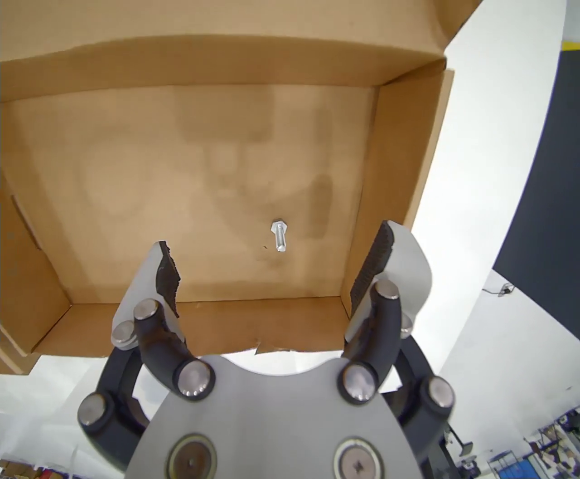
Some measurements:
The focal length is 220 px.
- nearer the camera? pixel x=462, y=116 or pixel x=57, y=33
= pixel x=57, y=33
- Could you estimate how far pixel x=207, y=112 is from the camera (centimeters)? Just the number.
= 15.4
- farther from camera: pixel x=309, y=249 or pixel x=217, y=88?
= pixel x=309, y=249
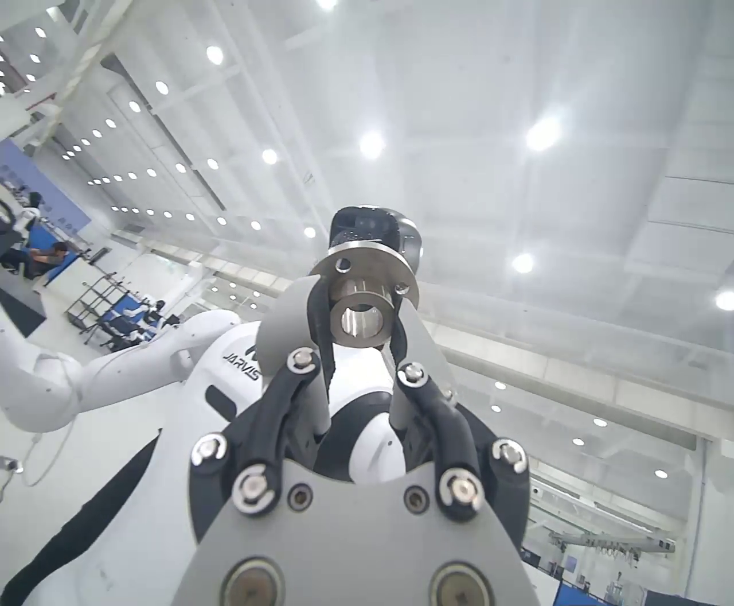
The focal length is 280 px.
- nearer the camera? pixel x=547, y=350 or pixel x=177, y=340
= pixel x=177, y=340
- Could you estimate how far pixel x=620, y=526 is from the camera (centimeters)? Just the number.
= 431.7
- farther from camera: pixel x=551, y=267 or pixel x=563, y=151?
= pixel x=551, y=267
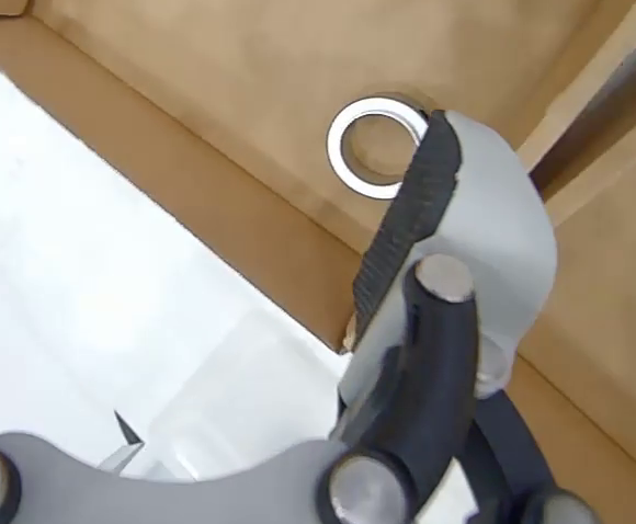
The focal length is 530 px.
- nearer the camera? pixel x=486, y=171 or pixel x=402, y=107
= pixel x=486, y=171
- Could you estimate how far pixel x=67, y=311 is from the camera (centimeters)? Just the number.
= 45.2
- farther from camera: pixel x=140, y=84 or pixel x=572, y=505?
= pixel x=140, y=84
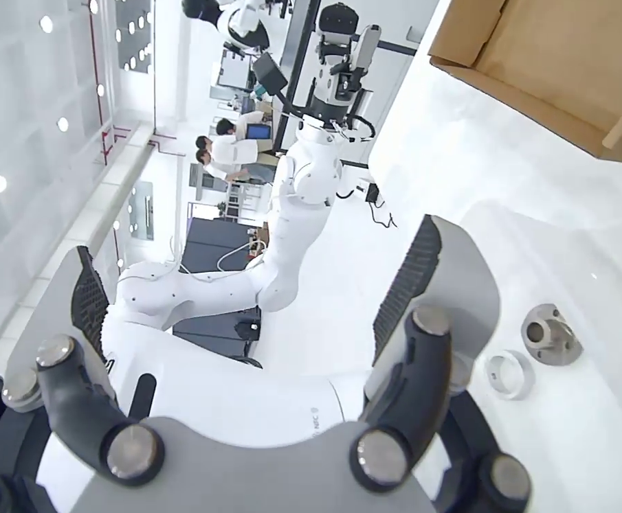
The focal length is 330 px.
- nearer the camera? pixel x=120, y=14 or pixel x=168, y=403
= pixel x=168, y=403
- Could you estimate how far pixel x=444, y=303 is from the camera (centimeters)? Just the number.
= 9.1
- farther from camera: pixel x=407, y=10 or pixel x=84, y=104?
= pixel x=84, y=104
